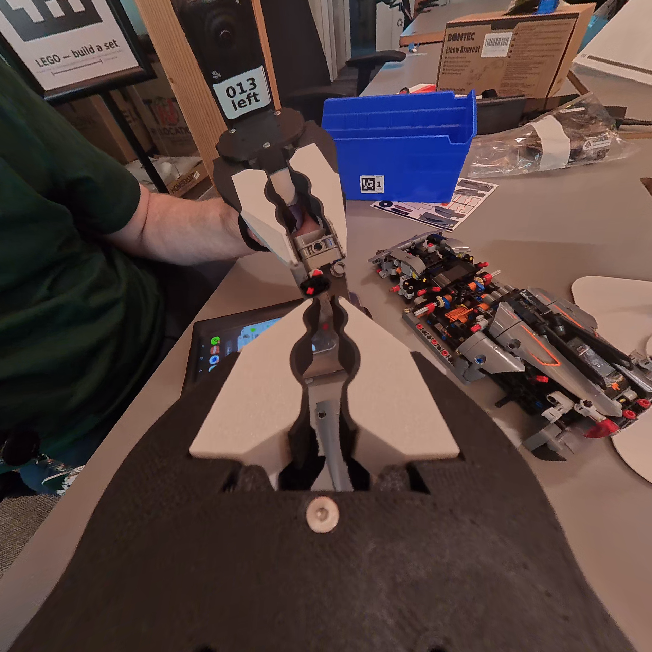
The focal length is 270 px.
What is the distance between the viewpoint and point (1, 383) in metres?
0.253

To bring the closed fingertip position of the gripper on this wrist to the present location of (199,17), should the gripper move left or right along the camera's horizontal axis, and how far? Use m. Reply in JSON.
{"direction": "left", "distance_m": 0.074}

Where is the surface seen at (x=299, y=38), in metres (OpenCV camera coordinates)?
(-0.102, -1.096, 1.042)

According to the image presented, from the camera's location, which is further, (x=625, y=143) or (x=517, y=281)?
(x=625, y=143)

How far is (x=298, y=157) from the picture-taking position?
0.666 feet

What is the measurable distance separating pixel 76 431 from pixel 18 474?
152 mm

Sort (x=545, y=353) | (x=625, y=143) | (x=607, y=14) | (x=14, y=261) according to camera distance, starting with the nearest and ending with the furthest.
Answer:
(x=545, y=353) → (x=14, y=261) → (x=625, y=143) → (x=607, y=14)

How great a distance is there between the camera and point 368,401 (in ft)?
0.251

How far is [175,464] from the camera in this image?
6.1 cm

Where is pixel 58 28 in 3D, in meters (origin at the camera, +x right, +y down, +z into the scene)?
(-0.511, -0.569, 0.523)

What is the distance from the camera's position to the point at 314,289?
168 millimetres

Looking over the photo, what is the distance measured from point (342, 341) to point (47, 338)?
0.341 metres

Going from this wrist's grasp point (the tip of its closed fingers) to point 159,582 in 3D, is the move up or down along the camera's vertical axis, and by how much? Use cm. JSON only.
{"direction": "down", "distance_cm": 5.4}

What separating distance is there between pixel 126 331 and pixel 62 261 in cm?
10.1

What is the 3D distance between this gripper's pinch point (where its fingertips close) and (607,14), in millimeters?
5340

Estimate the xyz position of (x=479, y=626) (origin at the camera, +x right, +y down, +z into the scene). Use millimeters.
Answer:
(21, 42, 38)

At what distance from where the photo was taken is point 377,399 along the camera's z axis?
0.253 feet

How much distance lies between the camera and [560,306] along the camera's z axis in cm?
23.3

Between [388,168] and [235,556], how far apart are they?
0.492 metres

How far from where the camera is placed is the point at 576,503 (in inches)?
7.81

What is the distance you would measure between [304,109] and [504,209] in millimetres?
790

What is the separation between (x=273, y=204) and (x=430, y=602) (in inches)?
7.67

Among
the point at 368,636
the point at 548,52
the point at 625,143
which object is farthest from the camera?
the point at 548,52

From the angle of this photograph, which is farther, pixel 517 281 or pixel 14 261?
pixel 517 281

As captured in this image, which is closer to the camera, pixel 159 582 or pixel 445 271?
pixel 159 582

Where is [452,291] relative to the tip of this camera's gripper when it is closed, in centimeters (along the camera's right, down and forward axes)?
(13.3, -2.2, 13.7)

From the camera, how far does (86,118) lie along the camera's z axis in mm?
2188
